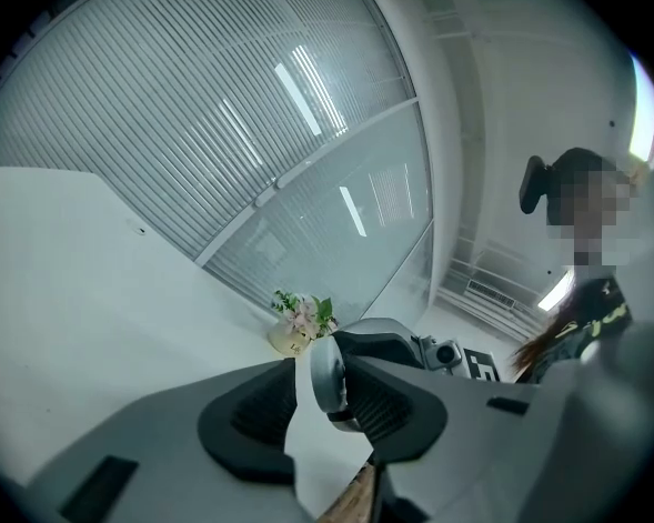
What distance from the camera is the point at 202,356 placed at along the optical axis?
6.81 inches

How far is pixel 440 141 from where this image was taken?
1.11m

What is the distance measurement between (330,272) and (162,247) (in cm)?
69.4

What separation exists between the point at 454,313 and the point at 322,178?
11.769ft

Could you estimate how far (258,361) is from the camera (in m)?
0.28

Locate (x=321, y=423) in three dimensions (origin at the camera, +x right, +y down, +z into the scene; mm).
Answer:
(-7, 295, 228)

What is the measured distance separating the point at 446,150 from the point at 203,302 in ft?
6.65

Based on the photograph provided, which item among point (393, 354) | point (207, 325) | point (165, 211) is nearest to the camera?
point (393, 354)

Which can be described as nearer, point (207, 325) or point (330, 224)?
point (207, 325)

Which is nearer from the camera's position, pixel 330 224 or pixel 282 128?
pixel 282 128

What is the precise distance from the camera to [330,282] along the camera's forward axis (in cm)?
87.8

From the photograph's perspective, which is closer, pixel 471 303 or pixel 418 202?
pixel 418 202

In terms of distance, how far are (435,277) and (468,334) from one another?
1462 millimetres

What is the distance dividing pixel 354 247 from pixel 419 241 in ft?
2.90

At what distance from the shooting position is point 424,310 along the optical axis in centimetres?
286.8

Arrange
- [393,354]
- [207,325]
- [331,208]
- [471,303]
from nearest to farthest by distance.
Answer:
[393,354] < [207,325] < [331,208] < [471,303]

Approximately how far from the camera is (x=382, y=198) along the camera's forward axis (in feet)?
3.02

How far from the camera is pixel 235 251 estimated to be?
0.53 meters

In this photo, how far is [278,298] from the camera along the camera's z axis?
45.3cm

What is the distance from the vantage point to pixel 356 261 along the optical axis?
962 millimetres

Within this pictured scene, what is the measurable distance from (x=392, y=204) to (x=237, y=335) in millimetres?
1053

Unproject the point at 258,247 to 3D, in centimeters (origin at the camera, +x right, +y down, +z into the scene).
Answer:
(-24.7, -5.4, 57.4)

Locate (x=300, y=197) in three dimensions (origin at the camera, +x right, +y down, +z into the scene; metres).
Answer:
(-0.099, -0.246, 0.613)
